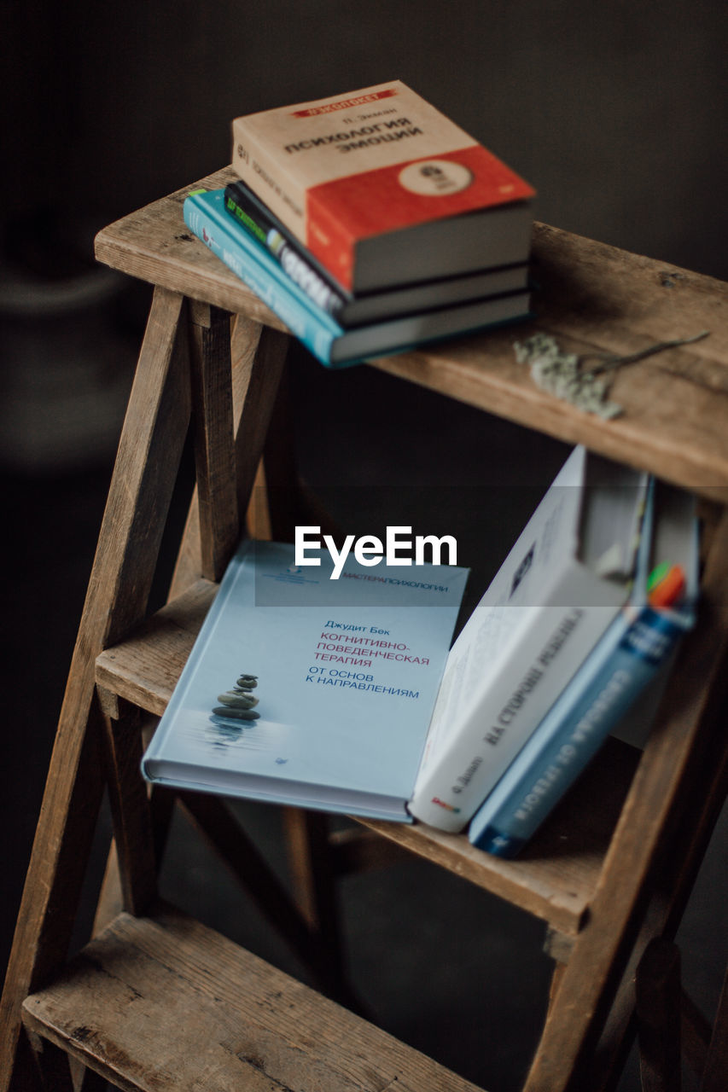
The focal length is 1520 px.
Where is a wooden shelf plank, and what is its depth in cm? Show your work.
Position in the image: (516, 881)
Edges: (113, 646), (595, 873)
Span in pixels = sqrt((595 - 113)^2 + (873 - 646)^2) = 533 px
Real span ≈ 36.8 cm
Depth = focal length * real span / span in pixels = 1520 * 36.8 / 533 = 104.9 cm
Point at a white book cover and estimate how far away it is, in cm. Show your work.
Position in the image: (532, 634)
Edges: (429, 823), (620, 467)
Span in pixels = sqrt((620 - 429)^2 + (823 - 467)^2) = 404 px
Real span ≈ 25.1 cm
Depth = focal length * real span / span in pixels = 1520 * 25.1 / 404 = 94.4 cm
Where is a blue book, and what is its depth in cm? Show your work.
Position in the image: (596, 687)
Edges: (497, 854), (691, 500)
Span in pixels = sqrt((691 - 497)^2 + (854 - 500)^2) = 404 px
Real span ≈ 24.4 cm
Depth = focal length * real span / span in pixels = 1520 * 24.4 / 404 = 91.8 cm
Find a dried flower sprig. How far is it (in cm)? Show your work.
Position in the image: (577, 375)
Edges: (521, 363), (707, 336)
Span in pixels = sqrt((707 - 521)^2 + (363 - 336)^2) = 188 px
Real span ≈ 11.1 cm
Depth = focal length * real span / span in pixels = 1520 * 11.1 / 188 = 89.7 cm
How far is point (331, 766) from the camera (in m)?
1.065
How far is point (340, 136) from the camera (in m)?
0.940
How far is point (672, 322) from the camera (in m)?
0.975
